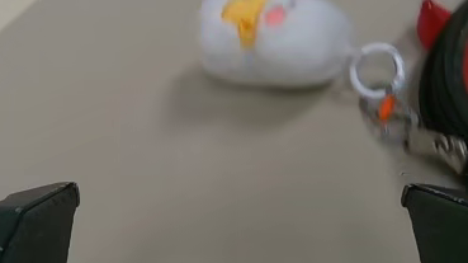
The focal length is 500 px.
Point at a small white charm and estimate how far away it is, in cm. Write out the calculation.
Position in the image: (277, 36)
Edge pixels: (199, 27), (351, 40)
Apparent size = √((351 - 199)² + (40 - 27)²) = 153 px
Real size ≈ 6.1 cm
Depth = focal length × real size / apparent size = 500 × 6.1 / 153 = 19.9 cm
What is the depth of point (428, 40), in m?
0.20
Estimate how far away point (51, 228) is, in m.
0.09
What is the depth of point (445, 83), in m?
0.17
